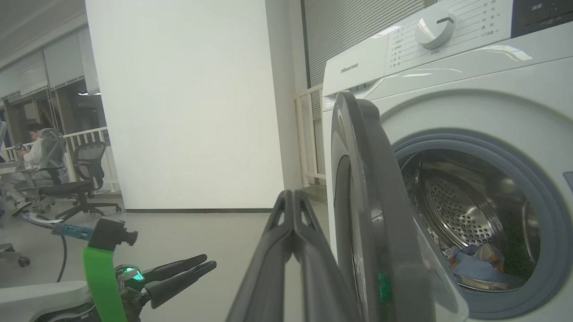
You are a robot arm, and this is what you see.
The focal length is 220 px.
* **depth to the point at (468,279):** 428 millimeters
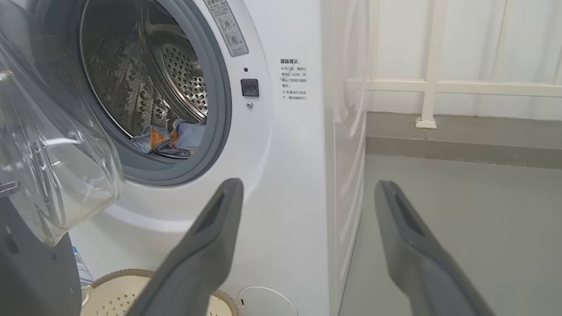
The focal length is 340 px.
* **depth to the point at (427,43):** 993 millimeters
